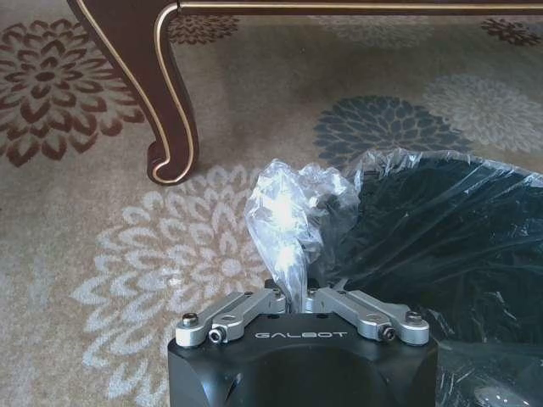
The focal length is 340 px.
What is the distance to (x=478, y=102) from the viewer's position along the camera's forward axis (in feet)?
2.948

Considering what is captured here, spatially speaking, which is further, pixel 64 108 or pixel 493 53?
pixel 493 53

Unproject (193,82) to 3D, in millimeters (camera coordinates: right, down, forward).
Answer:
(-200, -313, 832)

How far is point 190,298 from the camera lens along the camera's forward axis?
1.637 feet

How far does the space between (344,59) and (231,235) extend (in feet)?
2.241

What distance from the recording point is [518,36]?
1.189 m

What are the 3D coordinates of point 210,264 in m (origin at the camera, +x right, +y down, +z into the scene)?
(-0.099, 0.091, 0.535)

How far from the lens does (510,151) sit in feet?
2.569

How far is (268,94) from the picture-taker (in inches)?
32.68

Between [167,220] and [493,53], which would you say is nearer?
[167,220]

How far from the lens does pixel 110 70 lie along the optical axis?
833 millimetres

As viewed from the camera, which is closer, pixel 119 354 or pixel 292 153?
pixel 119 354

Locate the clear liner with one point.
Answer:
(284,213)

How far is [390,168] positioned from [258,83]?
0.709 m

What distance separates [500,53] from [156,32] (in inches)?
45.49

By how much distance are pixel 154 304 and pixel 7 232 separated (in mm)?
279

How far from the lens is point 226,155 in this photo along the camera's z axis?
687 millimetres

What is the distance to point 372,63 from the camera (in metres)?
0.976
